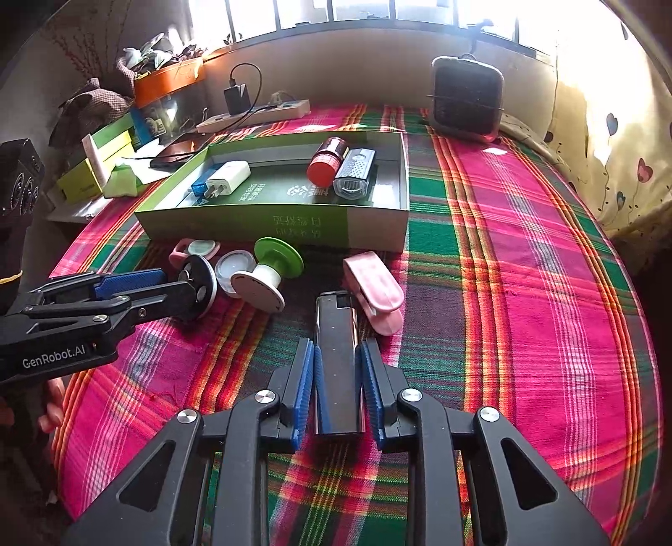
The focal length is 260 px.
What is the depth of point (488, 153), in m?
0.285
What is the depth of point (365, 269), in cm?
13.5
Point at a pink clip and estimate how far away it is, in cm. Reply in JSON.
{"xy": [379, 294], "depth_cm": 12.5}
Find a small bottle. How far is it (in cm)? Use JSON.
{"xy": [327, 160], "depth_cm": 20.8}
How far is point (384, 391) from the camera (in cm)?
8.0
